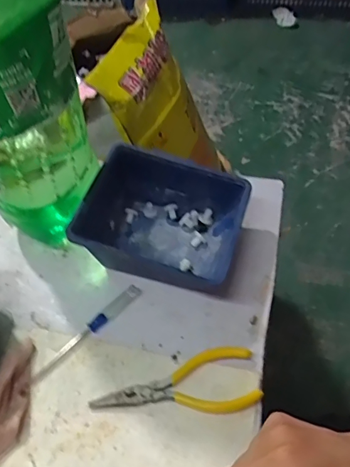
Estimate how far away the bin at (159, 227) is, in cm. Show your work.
Edges: (84, 197), (237, 242)
True size across the view ~ 14.9 cm
Size in pixels = sqrt((237 - 84)**2 + (242 - 197)**2) = 159 px
Focal length ~ 470 px
Depth = focal length * true size / size in pixels = 470 * 14.9 / 159 = 44.0 cm
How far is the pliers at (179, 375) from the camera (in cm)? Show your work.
Edges: (92, 400), (260, 399)
True size across the view ~ 13.0 cm
Size in pixels = sqrt((260 - 92)**2 + (400 - 399)**2) = 168 px
Depth = focal length * true size / size in pixels = 470 * 13.0 / 168 = 36.4 cm
